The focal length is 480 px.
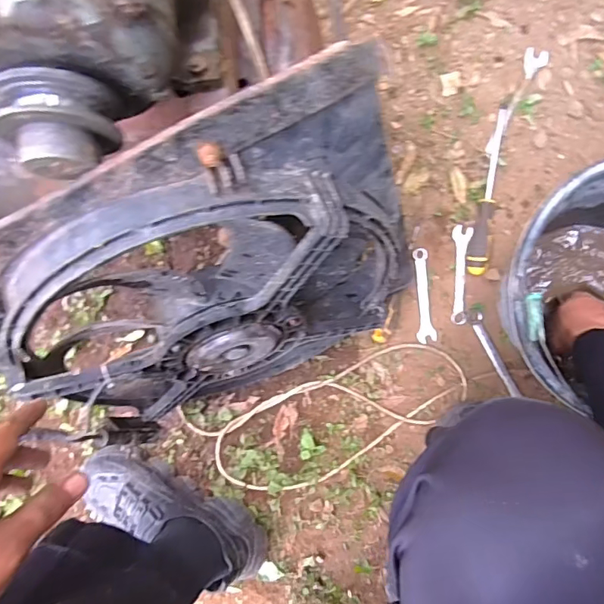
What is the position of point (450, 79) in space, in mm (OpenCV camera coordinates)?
(218, -322, 711)

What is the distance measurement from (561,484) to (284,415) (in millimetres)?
554

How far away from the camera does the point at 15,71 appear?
0.291 meters

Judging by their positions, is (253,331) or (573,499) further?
(253,331)

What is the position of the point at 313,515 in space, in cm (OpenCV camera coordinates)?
(1.8, 32.6, 70.6)

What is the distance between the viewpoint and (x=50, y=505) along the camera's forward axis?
29.5cm

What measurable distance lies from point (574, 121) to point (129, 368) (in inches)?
26.72

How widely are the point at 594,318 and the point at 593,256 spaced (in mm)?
137

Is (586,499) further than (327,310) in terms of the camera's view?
No

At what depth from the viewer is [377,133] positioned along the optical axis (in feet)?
1.281

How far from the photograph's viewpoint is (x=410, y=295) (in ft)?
2.342

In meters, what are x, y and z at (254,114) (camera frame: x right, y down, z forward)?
(-0.030, -0.121, 0.324)

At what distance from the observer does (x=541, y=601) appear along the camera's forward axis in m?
0.184

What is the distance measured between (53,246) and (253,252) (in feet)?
0.522

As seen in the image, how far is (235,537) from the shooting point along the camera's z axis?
25.76 inches

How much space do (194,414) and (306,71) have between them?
551 mm

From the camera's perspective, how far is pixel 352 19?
2.408 ft

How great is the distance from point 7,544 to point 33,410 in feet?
0.340

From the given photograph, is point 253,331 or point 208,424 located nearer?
point 253,331

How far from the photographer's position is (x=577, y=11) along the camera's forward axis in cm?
68.1

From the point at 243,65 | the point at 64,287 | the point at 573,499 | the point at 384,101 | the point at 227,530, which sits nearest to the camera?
the point at 573,499

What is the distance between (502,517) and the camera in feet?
0.646

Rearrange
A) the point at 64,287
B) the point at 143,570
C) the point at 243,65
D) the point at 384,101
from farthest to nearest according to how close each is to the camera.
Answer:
1. the point at 384,101
2. the point at 143,570
3. the point at 243,65
4. the point at 64,287
